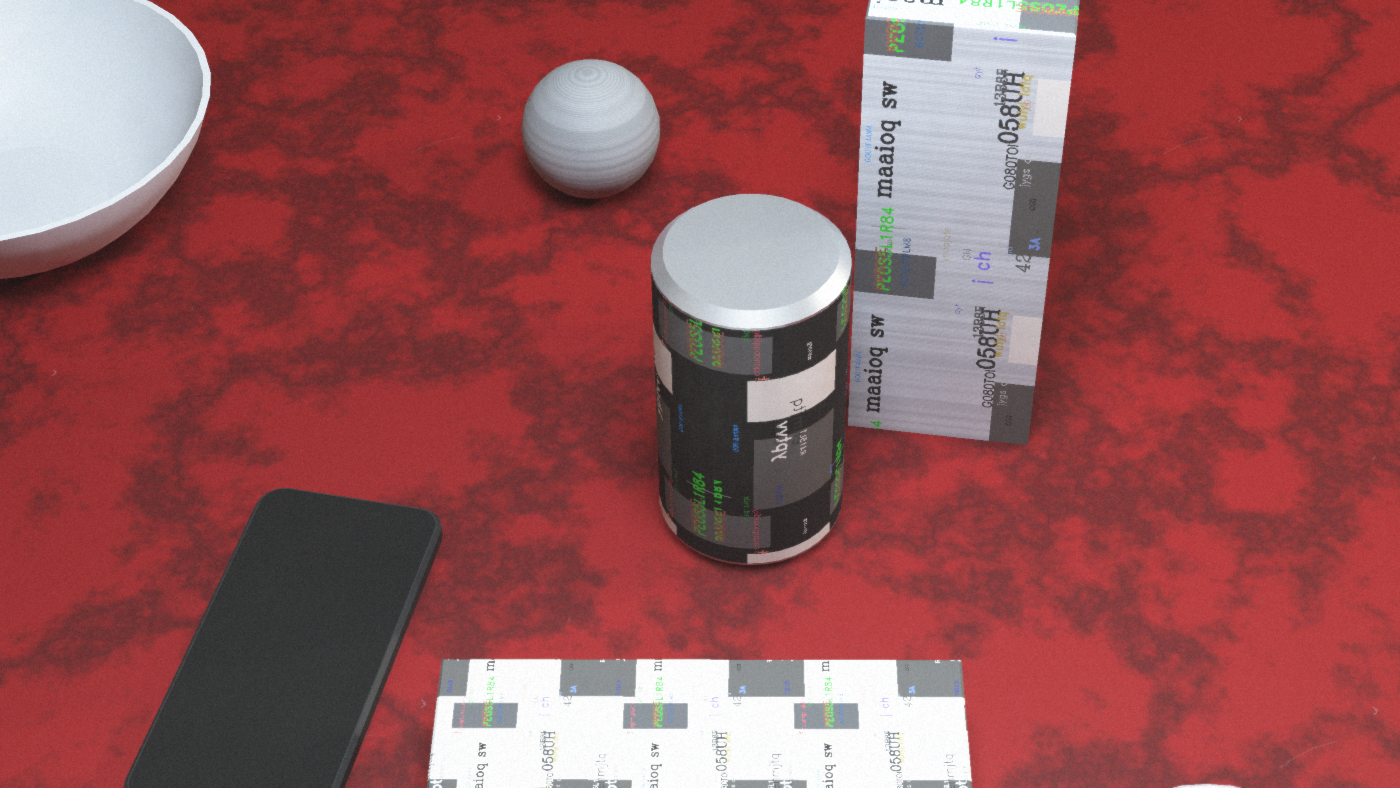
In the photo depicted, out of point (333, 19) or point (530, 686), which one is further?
point (333, 19)

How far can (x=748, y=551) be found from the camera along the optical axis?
83.1 cm

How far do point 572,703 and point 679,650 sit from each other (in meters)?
0.070

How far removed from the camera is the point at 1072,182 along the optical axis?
38.98 inches

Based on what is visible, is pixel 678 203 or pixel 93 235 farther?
pixel 678 203

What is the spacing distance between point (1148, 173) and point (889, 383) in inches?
7.56

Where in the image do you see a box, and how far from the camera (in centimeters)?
(956, 211), 80.9 centimeters

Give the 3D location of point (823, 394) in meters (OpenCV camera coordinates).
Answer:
(0.041, 0.000, 0.791)

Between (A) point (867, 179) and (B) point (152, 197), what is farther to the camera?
(B) point (152, 197)

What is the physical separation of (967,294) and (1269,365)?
0.148 meters

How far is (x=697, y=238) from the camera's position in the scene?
78.2cm

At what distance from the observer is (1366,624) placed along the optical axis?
0.819 metres

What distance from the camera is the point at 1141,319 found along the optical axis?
3.051 ft

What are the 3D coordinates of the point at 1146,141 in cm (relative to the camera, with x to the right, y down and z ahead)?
(19.0, -10.7, 100.9)

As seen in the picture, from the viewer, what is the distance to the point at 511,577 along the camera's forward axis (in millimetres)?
839

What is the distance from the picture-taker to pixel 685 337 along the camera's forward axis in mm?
770

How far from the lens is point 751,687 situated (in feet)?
2.484

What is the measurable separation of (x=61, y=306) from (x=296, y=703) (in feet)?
0.783
